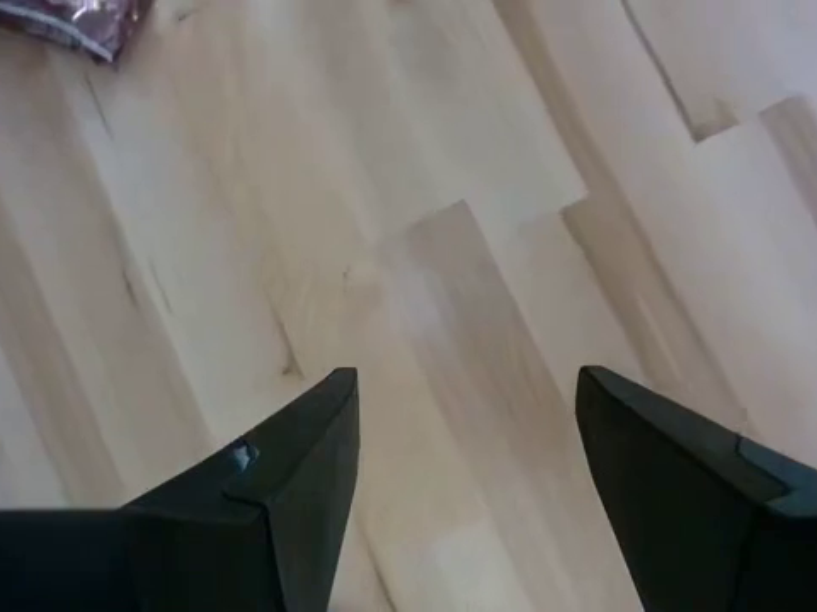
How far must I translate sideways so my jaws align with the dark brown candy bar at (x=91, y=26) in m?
left by 0.14
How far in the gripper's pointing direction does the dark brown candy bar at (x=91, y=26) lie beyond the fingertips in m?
0.14
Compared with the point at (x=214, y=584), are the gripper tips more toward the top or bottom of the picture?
top
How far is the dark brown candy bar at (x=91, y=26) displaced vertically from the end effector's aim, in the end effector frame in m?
up by 0.08
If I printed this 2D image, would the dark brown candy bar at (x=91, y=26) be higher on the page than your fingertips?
yes
